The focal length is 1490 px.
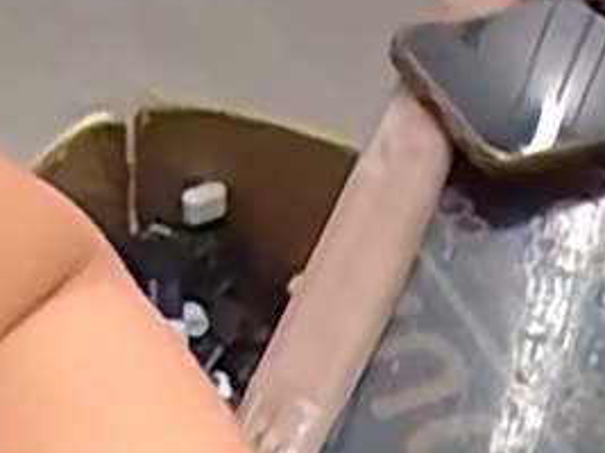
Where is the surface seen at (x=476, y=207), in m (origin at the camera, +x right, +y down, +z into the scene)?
(0.061, -0.007, 0.522)

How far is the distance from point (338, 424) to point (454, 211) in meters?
0.104

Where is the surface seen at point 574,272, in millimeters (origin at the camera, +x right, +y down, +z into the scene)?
(92, 16, 501)

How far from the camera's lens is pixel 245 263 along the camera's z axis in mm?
852

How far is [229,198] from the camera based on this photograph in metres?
0.844

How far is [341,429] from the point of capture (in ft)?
1.469

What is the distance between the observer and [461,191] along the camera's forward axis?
1.716 ft

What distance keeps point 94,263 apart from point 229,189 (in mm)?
421

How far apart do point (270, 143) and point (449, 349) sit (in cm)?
35.9

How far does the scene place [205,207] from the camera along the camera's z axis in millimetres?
849

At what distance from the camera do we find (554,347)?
0.474 meters

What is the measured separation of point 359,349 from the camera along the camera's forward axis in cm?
47.3

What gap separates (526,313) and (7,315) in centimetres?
17.9

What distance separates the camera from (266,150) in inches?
32.16

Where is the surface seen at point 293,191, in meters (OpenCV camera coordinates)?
(-0.005, -0.019, 0.819)

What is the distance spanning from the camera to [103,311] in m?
0.406

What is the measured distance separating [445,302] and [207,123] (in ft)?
1.205

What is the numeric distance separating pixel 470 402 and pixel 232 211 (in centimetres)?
40.9
